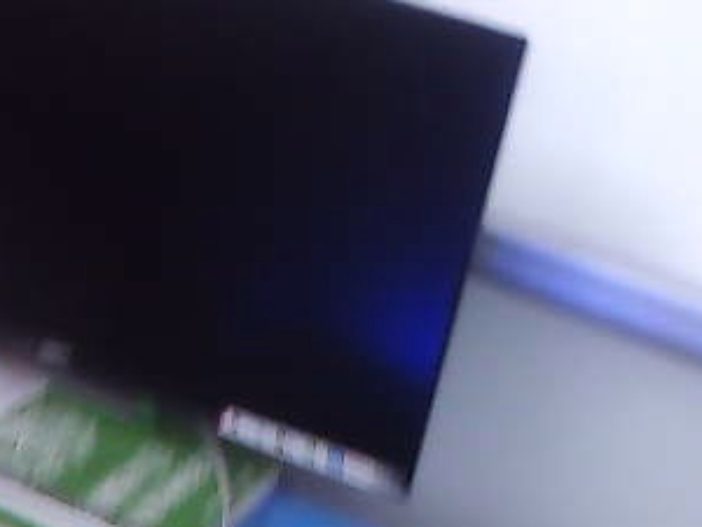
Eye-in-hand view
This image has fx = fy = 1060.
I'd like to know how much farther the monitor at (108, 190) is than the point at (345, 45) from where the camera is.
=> 4.0 inches
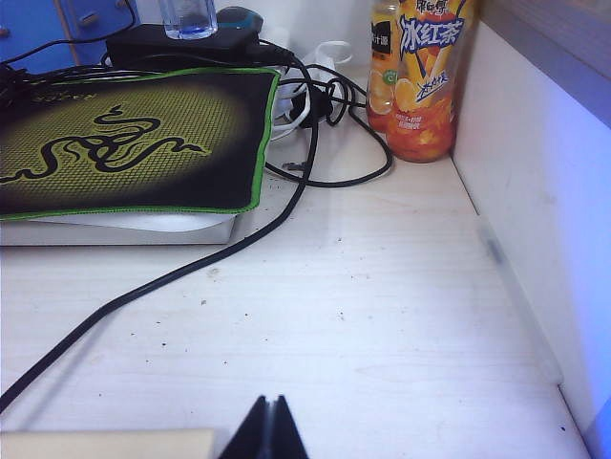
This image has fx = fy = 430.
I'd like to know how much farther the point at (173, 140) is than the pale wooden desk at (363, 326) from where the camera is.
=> 2.7 inches
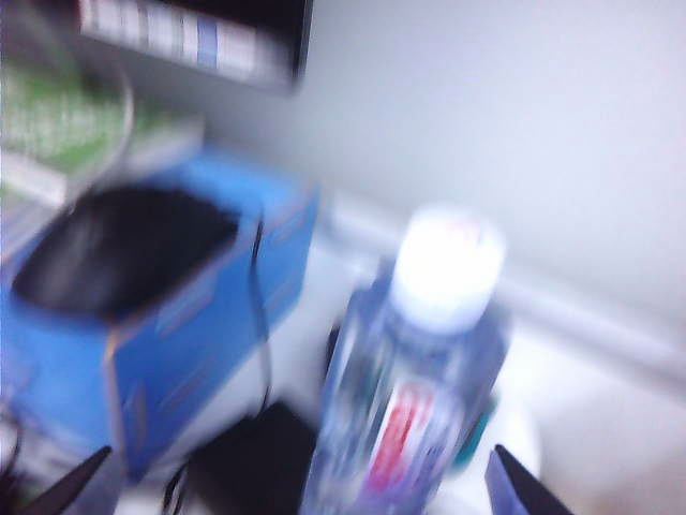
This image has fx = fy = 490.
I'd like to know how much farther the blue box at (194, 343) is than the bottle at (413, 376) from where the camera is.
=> 5.2 inches
